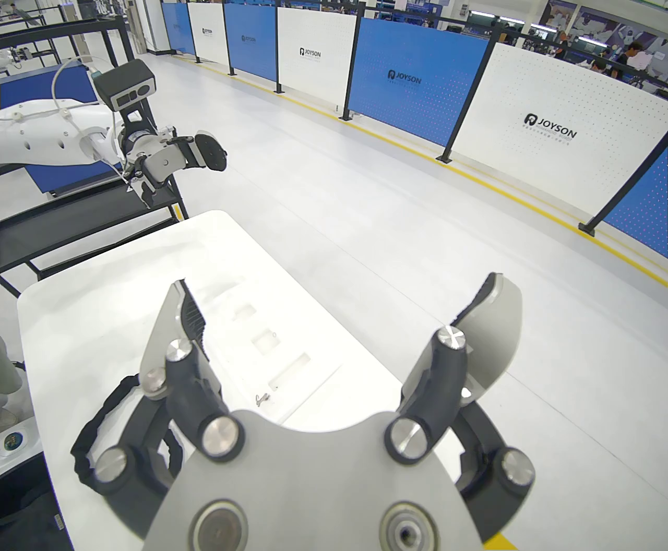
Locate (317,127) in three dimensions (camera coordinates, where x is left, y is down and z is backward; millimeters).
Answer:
(88, -1363, -2487)

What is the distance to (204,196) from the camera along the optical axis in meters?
1.64

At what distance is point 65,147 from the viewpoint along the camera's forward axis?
1.245ft

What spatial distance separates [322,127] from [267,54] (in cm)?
114.6

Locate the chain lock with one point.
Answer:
(89, 433)

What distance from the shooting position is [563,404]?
1052 mm

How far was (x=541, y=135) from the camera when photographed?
1990 mm

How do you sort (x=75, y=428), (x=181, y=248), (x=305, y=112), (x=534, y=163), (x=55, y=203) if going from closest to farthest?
(x=75, y=428), (x=181, y=248), (x=55, y=203), (x=534, y=163), (x=305, y=112)

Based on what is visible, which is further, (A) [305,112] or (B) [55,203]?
(A) [305,112]

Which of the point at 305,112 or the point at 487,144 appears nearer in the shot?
the point at 487,144

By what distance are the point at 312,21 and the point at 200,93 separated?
1.43 m

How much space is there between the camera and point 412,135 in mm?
2452

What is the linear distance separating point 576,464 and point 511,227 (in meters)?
1.59

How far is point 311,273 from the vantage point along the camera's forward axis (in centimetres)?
133.6

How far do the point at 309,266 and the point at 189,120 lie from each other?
6.630ft

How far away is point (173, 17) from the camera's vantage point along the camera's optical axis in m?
3.26

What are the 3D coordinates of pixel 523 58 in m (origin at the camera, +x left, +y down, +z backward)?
(-1.553, -1.600, -1.774)

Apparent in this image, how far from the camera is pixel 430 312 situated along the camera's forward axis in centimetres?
129.9
